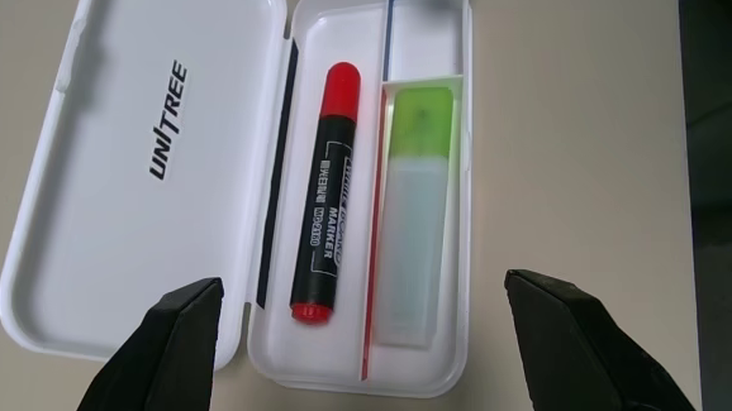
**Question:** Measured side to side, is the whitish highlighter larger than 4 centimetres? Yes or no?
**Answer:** no

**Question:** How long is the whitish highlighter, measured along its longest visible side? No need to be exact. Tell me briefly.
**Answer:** 11 centimetres, roughly.

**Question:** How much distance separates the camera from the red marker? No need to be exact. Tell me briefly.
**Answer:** I'd estimate 21 centimetres.

